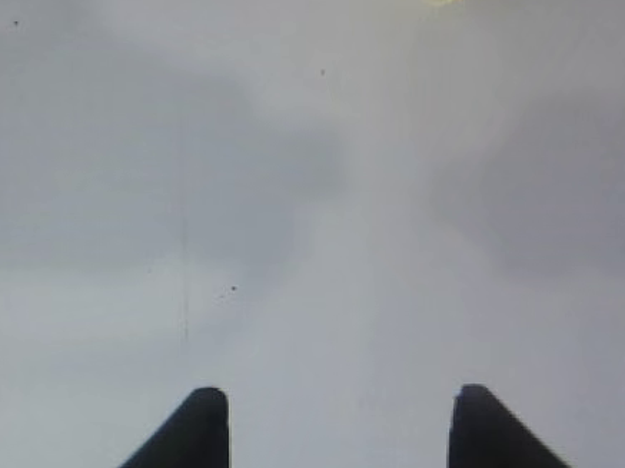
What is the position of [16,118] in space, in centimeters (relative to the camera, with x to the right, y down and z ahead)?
(-10.0, -3.9, 24.4)

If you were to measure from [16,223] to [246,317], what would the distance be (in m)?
0.085

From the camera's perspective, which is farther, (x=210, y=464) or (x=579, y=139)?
(x=579, y=139)

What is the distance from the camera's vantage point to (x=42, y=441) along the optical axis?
24.7 centimetres

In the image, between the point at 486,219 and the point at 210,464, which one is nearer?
the point at 210,464

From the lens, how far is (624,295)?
25.0 centimetres

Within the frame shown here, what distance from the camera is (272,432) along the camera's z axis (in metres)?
0.249

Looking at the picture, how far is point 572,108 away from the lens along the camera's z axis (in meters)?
0.247

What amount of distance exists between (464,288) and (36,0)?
17.6cm

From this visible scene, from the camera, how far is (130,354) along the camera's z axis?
247mm

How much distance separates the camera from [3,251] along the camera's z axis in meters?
0.245

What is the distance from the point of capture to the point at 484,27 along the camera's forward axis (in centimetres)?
24.6

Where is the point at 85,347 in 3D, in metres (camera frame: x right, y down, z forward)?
(-0.079, 0.039, 0.247)

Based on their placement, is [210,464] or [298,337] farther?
[298,337]

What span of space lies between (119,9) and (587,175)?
172mm

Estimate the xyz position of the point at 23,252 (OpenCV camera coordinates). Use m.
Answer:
(-0.099, 0.006, 0.245)

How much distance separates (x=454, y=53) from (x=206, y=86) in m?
0.086

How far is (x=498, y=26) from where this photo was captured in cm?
24.6

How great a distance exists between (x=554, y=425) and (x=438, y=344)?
51 mm

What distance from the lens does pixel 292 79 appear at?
245mm

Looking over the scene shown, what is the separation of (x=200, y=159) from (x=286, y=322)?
0.064 meters
